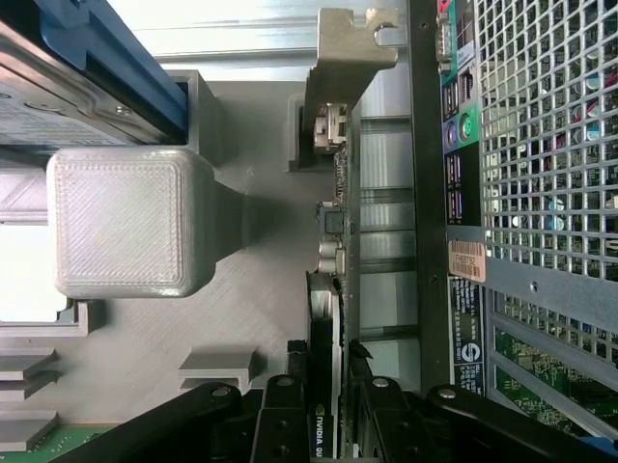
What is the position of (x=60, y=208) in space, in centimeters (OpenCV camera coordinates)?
(-4.5, -0.5, 6.9)

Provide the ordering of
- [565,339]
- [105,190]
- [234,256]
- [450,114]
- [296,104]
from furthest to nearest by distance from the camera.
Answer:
[234,256] → [450,114] → [296,104] → [565,339] → [105,190]

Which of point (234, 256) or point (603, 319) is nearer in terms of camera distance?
point (603, 319)

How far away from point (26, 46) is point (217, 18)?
156 mm

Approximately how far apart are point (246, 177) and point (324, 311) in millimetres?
102

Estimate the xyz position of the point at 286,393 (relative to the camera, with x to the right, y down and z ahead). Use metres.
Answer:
(-0.006, 0.041, 0.099)

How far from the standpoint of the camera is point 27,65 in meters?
0.087

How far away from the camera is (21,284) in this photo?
0.627 ft

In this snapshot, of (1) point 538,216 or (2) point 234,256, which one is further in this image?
(2) point 234,256

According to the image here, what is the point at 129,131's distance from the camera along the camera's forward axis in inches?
5.84

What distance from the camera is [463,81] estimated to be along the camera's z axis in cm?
17.2

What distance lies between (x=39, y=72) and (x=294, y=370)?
0.345ft

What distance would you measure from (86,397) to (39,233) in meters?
0.095

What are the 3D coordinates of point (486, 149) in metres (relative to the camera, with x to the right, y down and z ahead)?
(0.074, -0.036, 0.157)

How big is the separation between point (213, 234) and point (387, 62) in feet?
0.190

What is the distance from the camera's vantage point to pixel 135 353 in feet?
0.694

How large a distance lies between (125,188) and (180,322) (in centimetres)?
15.9

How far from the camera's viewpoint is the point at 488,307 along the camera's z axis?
7.93 inches

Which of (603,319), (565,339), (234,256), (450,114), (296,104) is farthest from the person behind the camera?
(234,256)

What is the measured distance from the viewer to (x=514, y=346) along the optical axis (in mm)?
203

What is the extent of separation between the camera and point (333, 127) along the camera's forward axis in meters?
0.134

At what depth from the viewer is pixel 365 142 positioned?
21.5 cm

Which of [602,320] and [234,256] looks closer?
[602,320]
